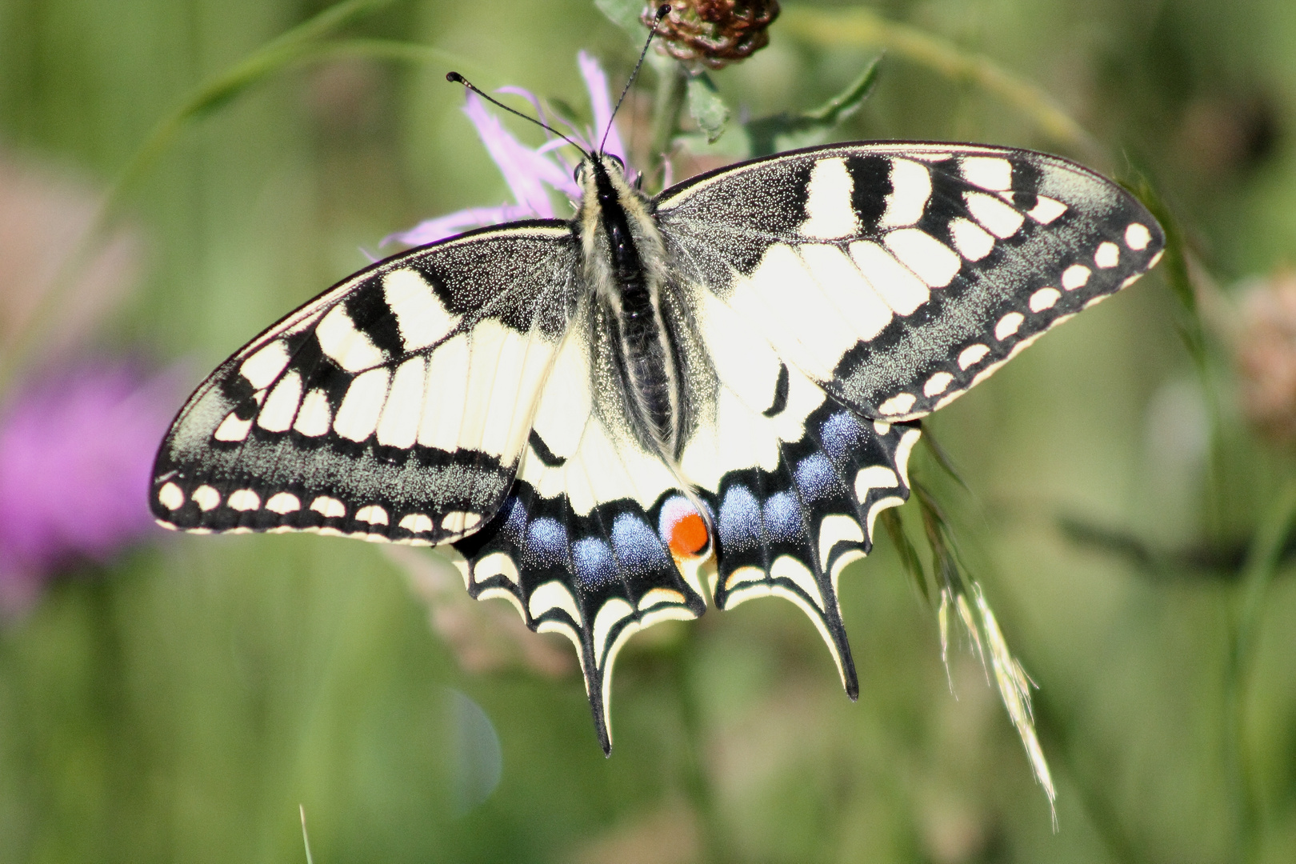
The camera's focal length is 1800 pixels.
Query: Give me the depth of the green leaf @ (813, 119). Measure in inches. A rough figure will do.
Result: 5
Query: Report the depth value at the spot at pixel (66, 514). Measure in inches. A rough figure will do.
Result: 7
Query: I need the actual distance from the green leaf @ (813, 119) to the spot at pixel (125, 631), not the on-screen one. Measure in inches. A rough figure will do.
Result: 3
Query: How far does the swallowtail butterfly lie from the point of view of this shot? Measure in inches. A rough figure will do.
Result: 5
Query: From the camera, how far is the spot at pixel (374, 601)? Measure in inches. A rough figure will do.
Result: 6
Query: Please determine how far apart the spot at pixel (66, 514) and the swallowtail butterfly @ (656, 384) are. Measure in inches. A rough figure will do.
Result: 3
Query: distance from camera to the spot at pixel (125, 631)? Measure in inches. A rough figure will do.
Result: 7
